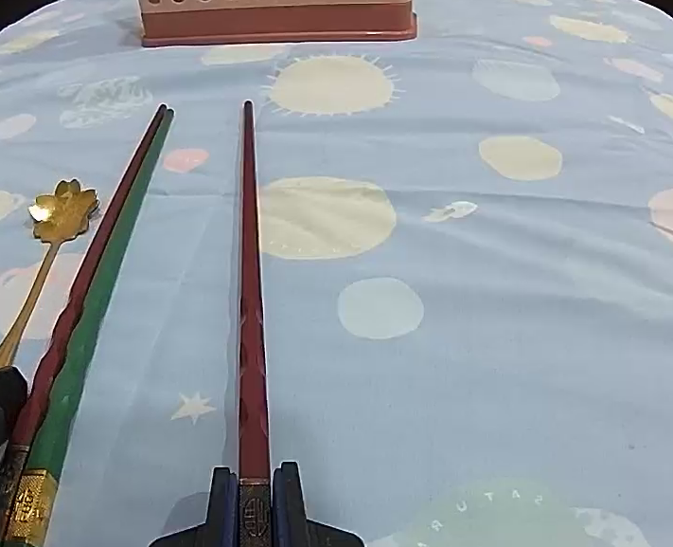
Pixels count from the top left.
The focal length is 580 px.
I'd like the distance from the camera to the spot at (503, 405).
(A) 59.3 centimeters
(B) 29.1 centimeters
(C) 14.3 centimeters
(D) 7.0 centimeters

(C)

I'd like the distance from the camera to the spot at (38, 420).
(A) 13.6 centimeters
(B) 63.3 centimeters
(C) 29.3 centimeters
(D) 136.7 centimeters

(A)

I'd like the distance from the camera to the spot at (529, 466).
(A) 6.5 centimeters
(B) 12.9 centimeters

(B)

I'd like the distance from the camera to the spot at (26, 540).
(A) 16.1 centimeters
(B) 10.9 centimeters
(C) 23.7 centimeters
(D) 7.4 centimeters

(B)

